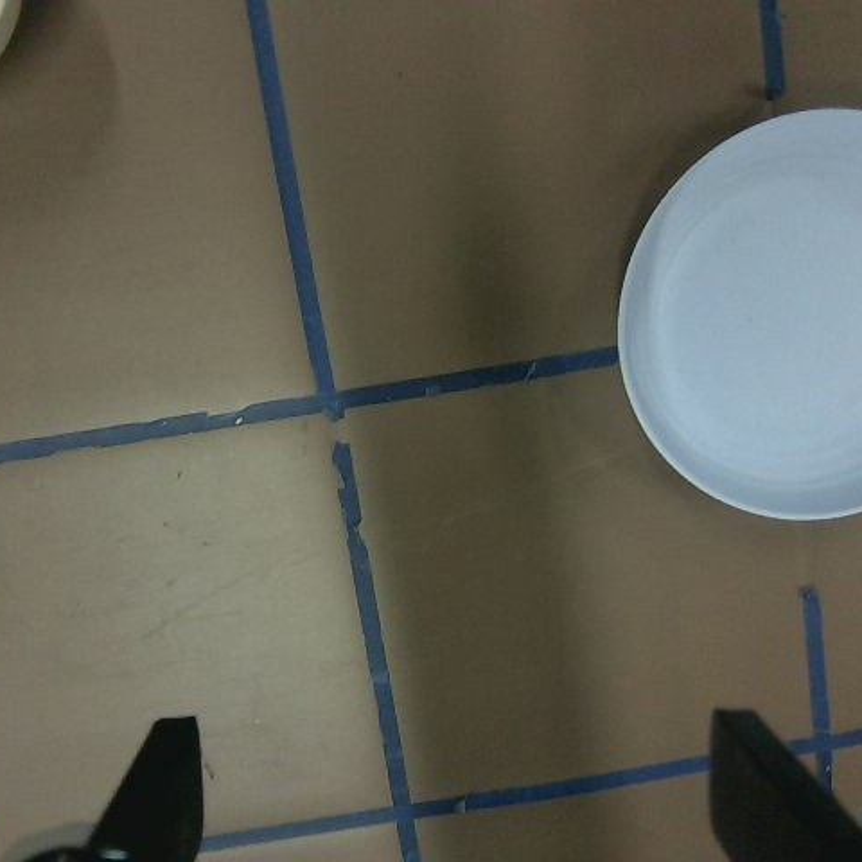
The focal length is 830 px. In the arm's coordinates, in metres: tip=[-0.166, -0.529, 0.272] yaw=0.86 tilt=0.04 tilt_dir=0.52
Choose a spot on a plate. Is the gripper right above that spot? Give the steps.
Plate: pixel (787, 309)
Going straight down, the gripper lands at: (391, 476)
Gap right in the picture ≈ 0.205 m
Gap up in the picture ≈ 0.080 m
Picture right, in the arm's axes = (cos(yaw), sin(yaw)) = (cos(0.86), sin(0.86)) = (0.652, 0.758)
Picture up, in the arm's axes = (-sin(yaw), cos(yaw)) = (-0.758, 0.652)
Move = gap right × picture right + gap up × picture up = 0.205 × (0.652, 0.758) + 0.080 × (-0.758, 0.652) = (0.073, 0.208) m
Target = tip + move = (-0.166, -0.529) + (0.073, 0.208) = (-0.093, -0.321) m
Distance to move = √(0.073² + 0.208²) = 0.220 m
Lined up (within 0.02 m)? 0.220 ≥ 0.02, so no
